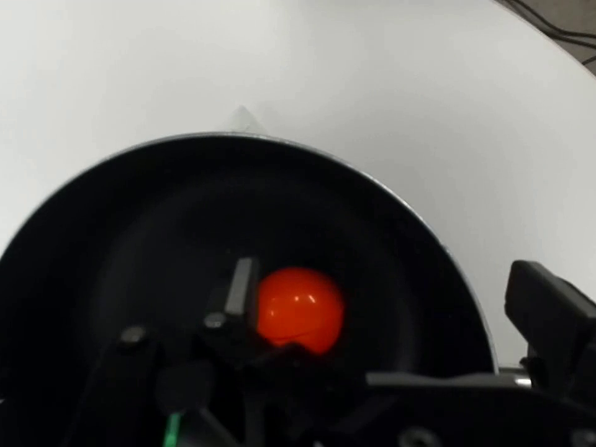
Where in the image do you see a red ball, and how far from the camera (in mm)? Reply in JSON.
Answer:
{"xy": [304, 307], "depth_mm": 264}

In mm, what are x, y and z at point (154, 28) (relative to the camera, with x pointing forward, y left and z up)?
(312, 99, 134)

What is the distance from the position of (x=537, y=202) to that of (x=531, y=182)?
1.3cm

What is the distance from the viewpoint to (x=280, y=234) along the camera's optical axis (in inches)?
11.68

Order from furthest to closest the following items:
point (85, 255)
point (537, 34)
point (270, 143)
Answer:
1. point (537, 34)
2. point (85, 255)
3. point (270, 143)

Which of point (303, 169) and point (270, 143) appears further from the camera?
point (303, 169)

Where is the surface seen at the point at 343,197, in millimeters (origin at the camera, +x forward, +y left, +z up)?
(264, -26, 15)

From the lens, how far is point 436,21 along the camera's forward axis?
0.299 m

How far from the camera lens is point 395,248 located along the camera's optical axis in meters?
0.264

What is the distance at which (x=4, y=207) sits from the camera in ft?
1.071

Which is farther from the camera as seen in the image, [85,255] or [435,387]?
[85,255]

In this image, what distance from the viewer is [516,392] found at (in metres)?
0.096

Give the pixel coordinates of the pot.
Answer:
(232, 148)

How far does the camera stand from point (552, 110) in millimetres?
297

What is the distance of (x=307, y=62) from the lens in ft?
1.007

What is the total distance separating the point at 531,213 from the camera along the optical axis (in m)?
0.303

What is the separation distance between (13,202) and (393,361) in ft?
0.938

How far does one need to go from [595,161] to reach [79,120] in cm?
34.9

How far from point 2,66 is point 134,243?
0.536 feet
